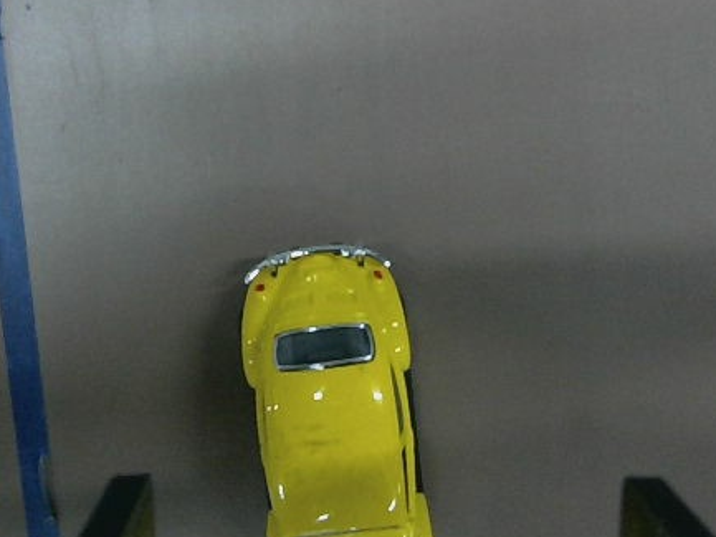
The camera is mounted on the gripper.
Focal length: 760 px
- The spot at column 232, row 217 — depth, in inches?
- Looking through the camera, the spot at column 232, row 217 is about 8.8 in away.
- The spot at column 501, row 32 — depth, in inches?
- Looking through the camera, the spot at column 501, row 32 is about 8.5 in away.
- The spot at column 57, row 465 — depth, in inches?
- Looking through the camera, the spot at column 57, row 465 is about 9.2 in away.
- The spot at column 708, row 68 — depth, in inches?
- Looking through the camera, the spot at column 708, row 68 is about 8.6 in away.
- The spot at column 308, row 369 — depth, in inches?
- Looking through the camera, the spot at column 308, row 369 is about 7.8 in away.
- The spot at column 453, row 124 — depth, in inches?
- Looking through the camera, the spot at column 453, row 124 is about 8.6 in away.
